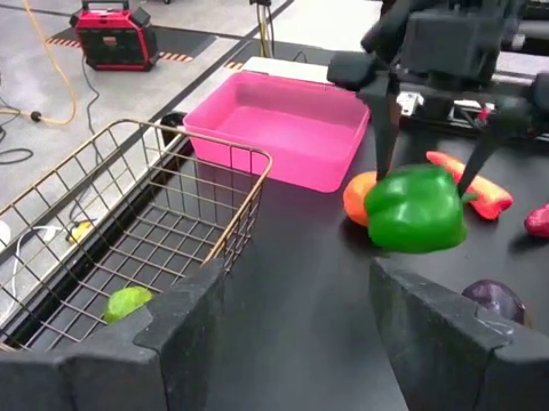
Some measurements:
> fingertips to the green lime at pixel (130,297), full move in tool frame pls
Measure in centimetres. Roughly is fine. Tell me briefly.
About 15 cm left, 16 cm down and 23 cm forward.
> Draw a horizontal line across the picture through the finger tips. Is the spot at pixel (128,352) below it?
Yes.
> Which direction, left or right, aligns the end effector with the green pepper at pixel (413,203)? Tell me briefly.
Right.
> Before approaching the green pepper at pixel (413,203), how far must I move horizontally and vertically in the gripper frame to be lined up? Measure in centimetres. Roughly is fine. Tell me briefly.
It's 11 cm right and 4 cm down.
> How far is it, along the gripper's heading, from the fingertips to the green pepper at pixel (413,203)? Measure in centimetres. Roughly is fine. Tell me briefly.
18 cm ahead.
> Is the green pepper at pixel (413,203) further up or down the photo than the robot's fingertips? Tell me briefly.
The green pepper at pixel (413,203) is further up in the photo.
